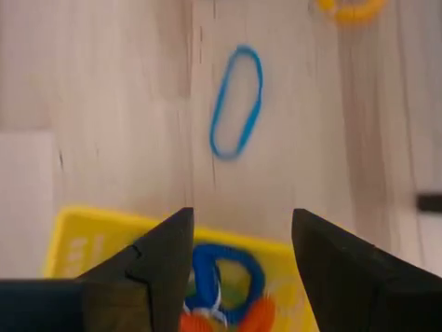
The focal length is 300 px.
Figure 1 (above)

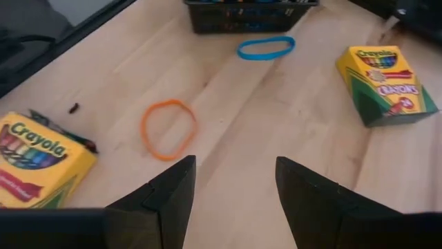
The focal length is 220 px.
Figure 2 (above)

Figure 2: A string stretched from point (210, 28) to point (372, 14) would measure 267 mm.
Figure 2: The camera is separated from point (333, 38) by 310 mm.
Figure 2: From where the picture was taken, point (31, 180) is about 163 mm away.
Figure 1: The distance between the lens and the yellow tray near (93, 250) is 174 mm.
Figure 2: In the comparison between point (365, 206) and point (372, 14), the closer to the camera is point (365, 206).
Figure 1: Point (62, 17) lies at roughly 206 mm from the camera.
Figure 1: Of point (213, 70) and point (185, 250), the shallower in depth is point (185, 250).
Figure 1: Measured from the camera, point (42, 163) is 197 mm away.
